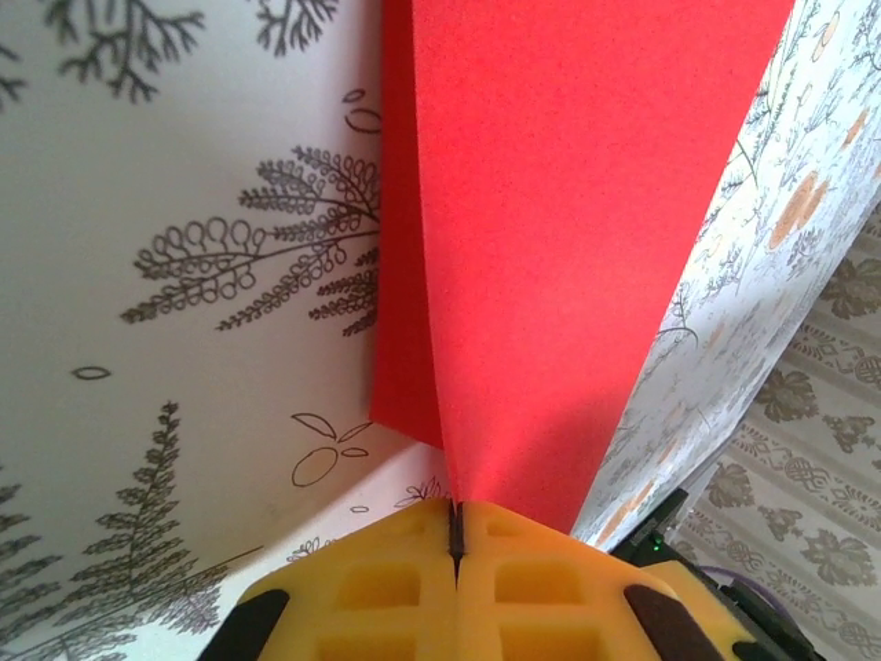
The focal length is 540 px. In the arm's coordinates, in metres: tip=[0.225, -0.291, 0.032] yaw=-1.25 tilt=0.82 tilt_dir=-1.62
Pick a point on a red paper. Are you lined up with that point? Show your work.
Red paper: at (548, 186)
Where the gripper would land if lowered vertically: (387, 466)
Offset right in the image ≈ 0.033 m
Offset up in the image ≈ 0.048 m
Image right, in the arm's axes = (cos(yaw), sin(yaw)) = (cos(-1.25), sin(-1.25)) = (0.315, -0.949)
Image up, in the arm's axes = (-sin(yaw), cos(yaw)) = (0.949, 0.315)
Move = offset right × image right + offset up × image up = 0.033 × (0.315, -0.949) + 0.048 × (0.949, 0.315) = (0.056, -0.016) m
Target = tip + move = (0.225, -0.291) + (0.056, -0.016) = (0.281, -0.307) m
Distance to move = √(0.056² + (-0.016)²) = 0.058 m
Lined up (within 0.02 m)? 0.058 ≥ 0.02, so no
